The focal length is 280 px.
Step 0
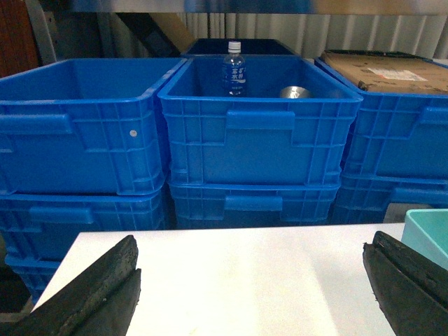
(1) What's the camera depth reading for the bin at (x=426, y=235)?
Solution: 32.2 cm.
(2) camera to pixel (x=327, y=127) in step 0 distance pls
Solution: 44.7 cm.
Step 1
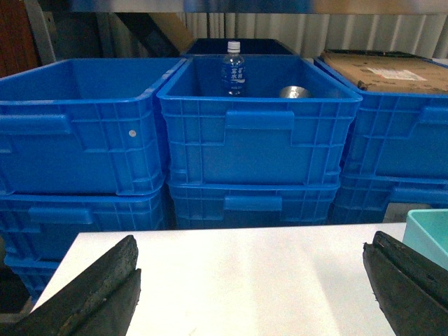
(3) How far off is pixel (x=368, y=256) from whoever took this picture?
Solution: 10.5 cm.
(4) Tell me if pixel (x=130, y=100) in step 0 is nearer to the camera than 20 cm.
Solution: No.
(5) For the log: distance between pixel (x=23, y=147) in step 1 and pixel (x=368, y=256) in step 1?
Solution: 48.7 cm.
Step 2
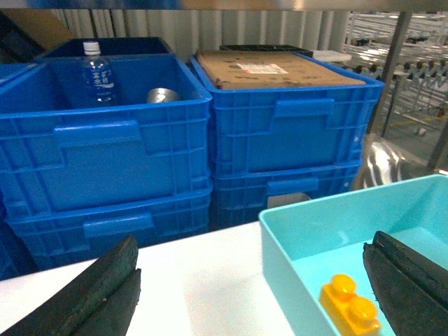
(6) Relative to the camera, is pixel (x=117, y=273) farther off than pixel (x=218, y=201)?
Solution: No.
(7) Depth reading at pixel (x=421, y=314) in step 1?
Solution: 7.8 cm.
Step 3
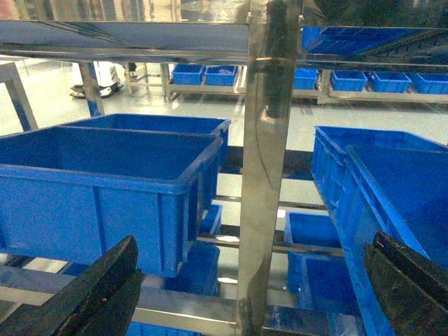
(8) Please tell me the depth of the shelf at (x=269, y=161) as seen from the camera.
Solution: 26.1 cm.
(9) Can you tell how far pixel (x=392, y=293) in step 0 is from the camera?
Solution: 9.0 cm.
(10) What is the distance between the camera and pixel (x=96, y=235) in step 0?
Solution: 46.8 cm.
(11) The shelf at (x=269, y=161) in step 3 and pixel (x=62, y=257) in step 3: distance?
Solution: 42.0 cm.
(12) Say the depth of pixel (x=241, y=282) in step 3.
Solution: 35.4 cm.
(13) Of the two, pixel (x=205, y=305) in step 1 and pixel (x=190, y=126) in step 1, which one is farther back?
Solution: Pixel (x=190, y=126) in step 1.
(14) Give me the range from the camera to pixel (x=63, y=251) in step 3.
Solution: 47.5 cm.
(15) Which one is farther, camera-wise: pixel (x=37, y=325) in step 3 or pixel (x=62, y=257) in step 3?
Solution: Pixel (x=62, y=257) in step 3.
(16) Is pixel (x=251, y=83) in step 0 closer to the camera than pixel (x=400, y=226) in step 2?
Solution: No.
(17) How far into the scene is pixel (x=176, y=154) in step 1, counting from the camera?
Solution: 47.5 cm.
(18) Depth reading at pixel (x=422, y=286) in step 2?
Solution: 7.7 cm.
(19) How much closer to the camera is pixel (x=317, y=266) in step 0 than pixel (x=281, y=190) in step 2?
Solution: 13.1 cm.
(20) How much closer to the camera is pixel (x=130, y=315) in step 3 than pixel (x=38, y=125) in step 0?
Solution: 30.0 cm.
